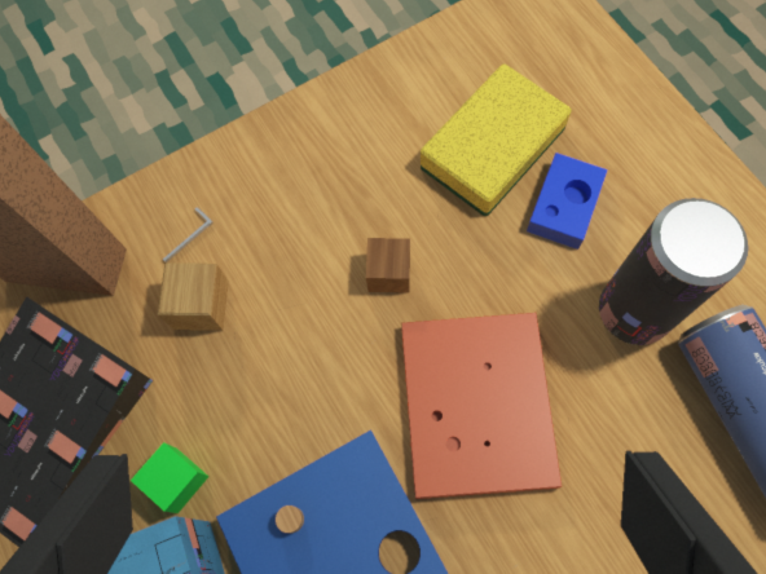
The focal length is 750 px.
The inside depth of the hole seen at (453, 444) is 4 mm.
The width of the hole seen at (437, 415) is 7 mm.
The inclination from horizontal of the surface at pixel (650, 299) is 90 degrees.
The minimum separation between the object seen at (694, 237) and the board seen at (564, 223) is 33 mm.
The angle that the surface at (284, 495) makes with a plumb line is 90 degrees.
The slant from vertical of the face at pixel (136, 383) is 0 degrees.
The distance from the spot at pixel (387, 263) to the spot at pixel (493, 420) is 129 mm.
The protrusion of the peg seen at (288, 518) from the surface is 12 mm.
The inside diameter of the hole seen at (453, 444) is 10 mm.
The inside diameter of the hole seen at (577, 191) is 20 mm.
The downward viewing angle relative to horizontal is 71 degrees.
